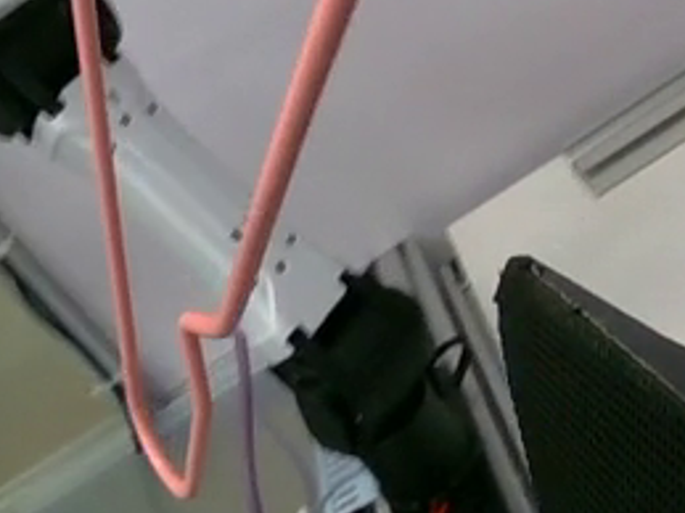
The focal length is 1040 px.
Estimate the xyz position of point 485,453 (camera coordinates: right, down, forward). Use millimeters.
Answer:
(85, 119, 656)

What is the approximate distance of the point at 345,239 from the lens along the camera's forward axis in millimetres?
933

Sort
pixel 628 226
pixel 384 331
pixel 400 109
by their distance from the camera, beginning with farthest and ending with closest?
pixel 400 109 → pixel 628 226 → pixel 384 331

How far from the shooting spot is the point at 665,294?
690mm

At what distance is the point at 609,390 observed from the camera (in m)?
0.11

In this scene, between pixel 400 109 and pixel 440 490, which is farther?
pixel 400 109

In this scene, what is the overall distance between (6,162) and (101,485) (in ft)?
1.01

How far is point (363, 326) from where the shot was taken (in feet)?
1.96

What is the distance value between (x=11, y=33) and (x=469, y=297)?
0.45 meters

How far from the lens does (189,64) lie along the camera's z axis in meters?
0.84

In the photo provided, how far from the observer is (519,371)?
14.5 centimetres

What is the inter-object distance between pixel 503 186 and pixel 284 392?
0.859ft

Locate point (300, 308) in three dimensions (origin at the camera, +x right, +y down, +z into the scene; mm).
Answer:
(-25, 28, 588)

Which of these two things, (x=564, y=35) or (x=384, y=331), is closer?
(x=384, y=331)

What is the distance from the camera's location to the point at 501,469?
25.33 inches

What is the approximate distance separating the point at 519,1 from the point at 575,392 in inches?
30.09

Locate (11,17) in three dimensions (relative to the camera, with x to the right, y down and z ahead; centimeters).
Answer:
(-17.5, -12.7, 52.7)

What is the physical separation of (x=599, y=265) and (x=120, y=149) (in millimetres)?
365

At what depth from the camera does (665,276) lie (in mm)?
704

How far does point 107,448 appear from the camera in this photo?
1002mm

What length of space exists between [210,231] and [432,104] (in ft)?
1.16

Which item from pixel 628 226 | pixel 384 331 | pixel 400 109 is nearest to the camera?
pixel 384 331

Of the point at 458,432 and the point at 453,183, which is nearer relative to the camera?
the point at 458,432
